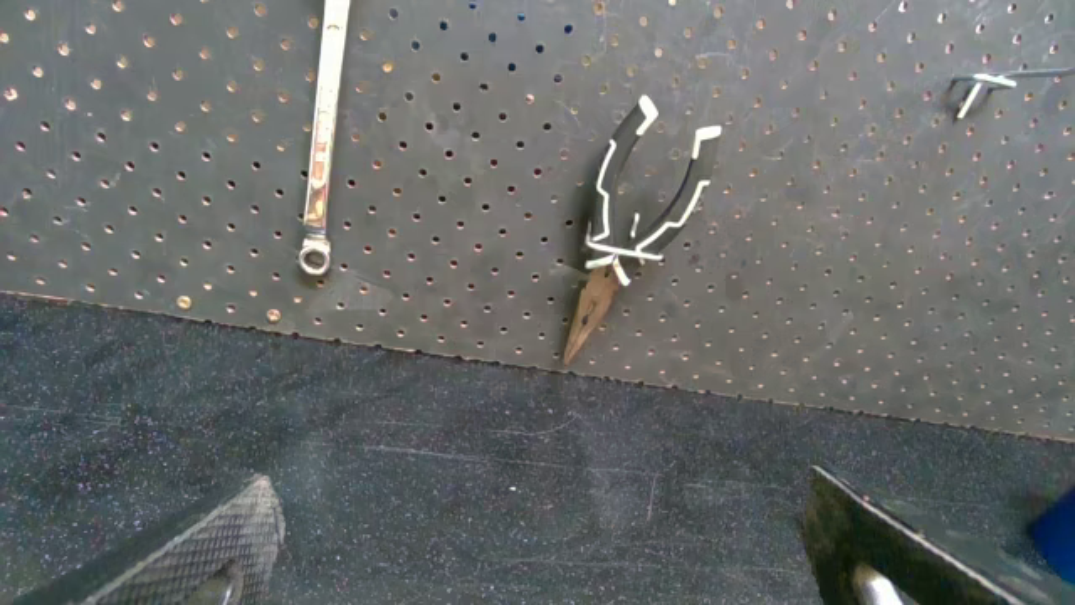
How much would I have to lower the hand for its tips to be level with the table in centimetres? The drop is 14.9 cm.
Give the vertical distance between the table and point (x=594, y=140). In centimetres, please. Its height is 15.3 cm.
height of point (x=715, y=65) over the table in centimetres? It's 20.6 cm up.
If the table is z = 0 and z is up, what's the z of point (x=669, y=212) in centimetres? It's 12.3 cm up.
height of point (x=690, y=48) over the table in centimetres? It's 21.1 cm up.
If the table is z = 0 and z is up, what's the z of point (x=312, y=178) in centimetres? It's 10.2 cm up.
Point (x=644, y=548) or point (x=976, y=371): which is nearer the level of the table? Point (x=644, y=548) is lower.
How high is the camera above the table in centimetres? The camera is at 22.8 cm.
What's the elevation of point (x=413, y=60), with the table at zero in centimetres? It's 17.3 cm up.
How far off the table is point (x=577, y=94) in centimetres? Its height is 17.5 cm.
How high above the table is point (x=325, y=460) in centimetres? It's 0.0 cm up.
